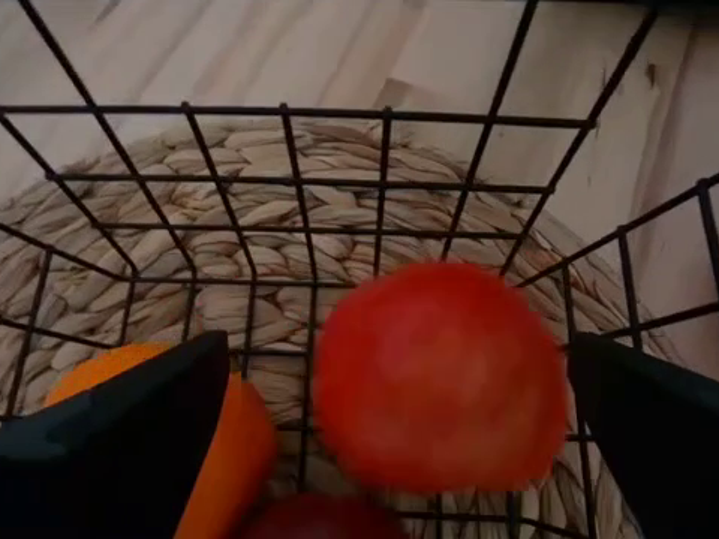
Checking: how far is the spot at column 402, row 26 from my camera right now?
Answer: The depth is 0.259 meters.
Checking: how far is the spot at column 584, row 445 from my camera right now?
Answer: The depth is 0.175 meters.
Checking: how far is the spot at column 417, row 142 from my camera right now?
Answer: The depth is 0.230 meters.
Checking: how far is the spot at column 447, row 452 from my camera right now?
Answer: The depth is 0.108 meters.
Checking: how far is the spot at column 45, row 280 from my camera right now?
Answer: The depth is 0.209 meters.
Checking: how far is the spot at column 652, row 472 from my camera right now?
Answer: The depth is 0.081 meters.
